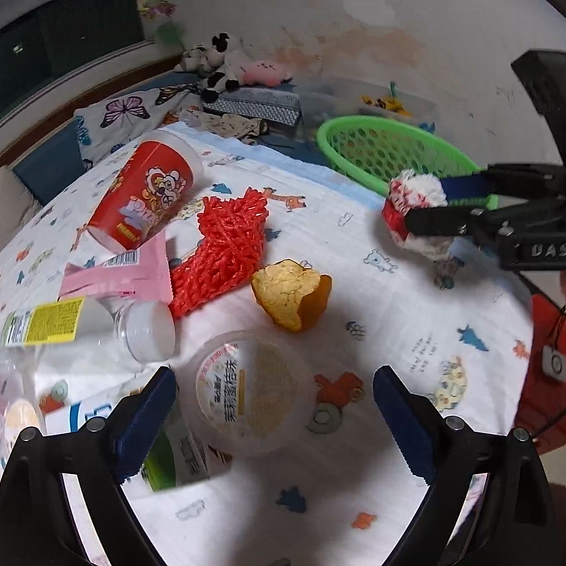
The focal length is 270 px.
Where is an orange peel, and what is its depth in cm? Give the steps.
Location: (293, 295)
Edges: (251, 279), (325, 310)
Span in pixels = sqrt((325 - 251)^2 + (310 - 279)^2) = 80 px
True span: about 5.2 cm
Depth = focal length * true span / span in pixels = 270 * 5.2 / 80 = 17.6 cm
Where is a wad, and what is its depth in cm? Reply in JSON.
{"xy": [422, 190], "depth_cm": 14.6}
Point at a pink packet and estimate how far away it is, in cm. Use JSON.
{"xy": [120, 279], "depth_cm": 18.2}
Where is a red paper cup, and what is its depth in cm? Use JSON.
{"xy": [143, 196], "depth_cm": 21.0}
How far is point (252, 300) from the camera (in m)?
0.20
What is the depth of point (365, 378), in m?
0.16
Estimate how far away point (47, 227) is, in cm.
30.6
